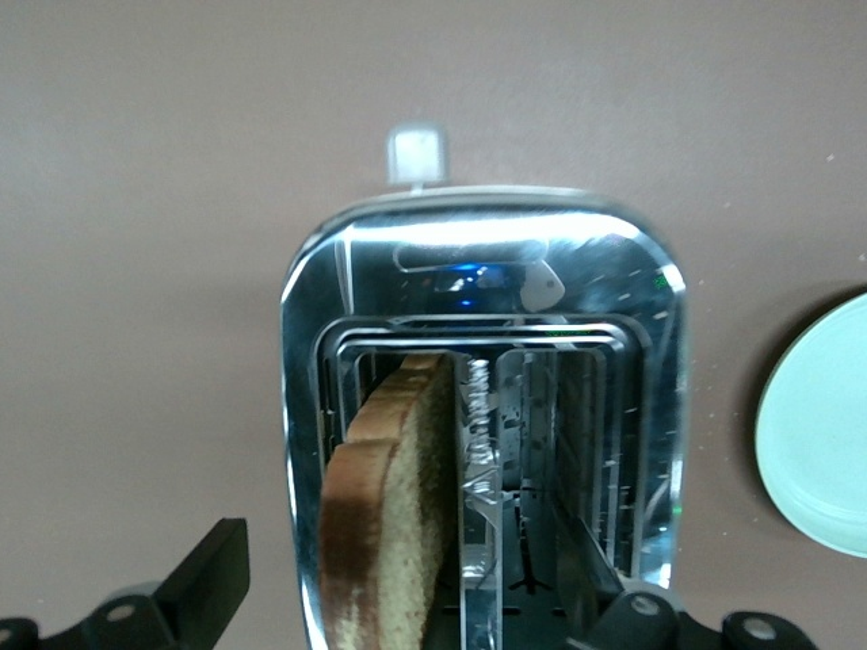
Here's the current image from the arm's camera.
Prompt: In the wrist camera, up or down from the end effector centerline, how far is the toaster in centimetres? Use signs: + is down.
Response: -7.4

Prompt: In the wrist camera, up or down from the end effector centerline, how far is the bread slice in centimetres? Positive means down.
Response: -0.4

Prompt: What's the left-right separation from the fingertips to the bread slice in centimetres? Positive means right.
Response: -0.5

Prompt: The mint-green plate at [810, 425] closer than 17 centimeters to the fingertips?
Response: No.

Prompt: Tell me whether the jaws would still fall short of the toaster once pushed 6 centimeters along their axis.
Response: No.

